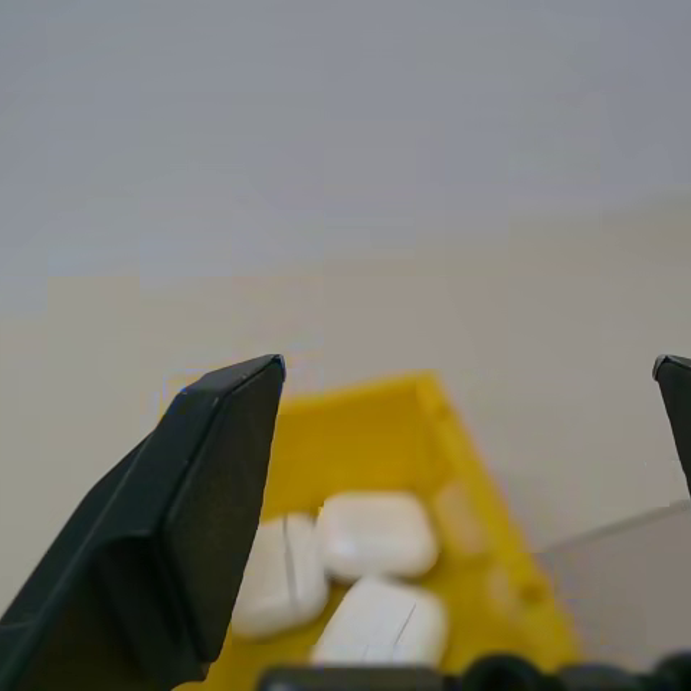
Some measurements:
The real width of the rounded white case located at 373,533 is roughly 4.8 cm.
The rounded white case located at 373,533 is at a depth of 23.6 cm.
